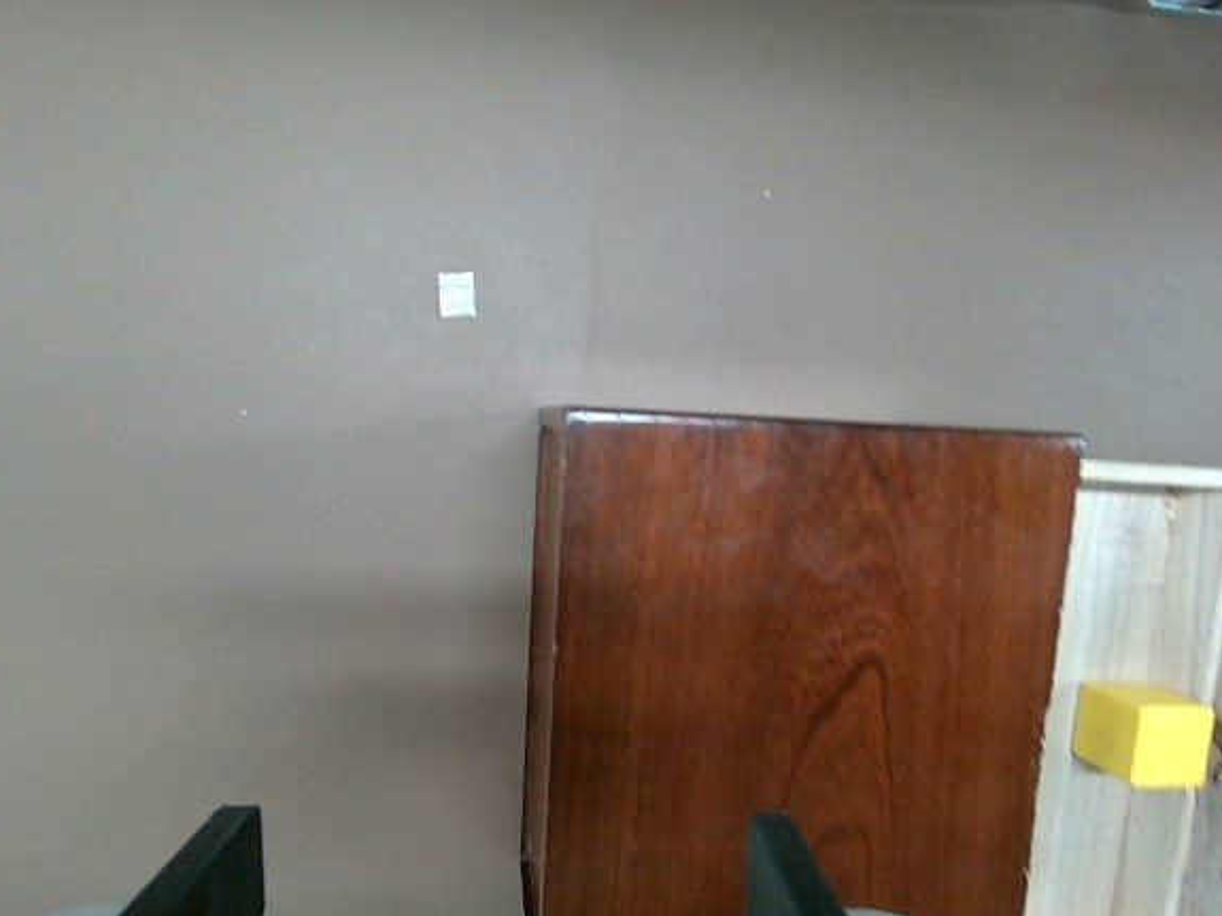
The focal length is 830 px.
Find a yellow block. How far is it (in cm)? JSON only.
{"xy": [1140, 732], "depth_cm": 47.3}
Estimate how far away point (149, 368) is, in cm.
55.2
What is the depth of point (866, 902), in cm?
42.0
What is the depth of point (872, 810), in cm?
41.3
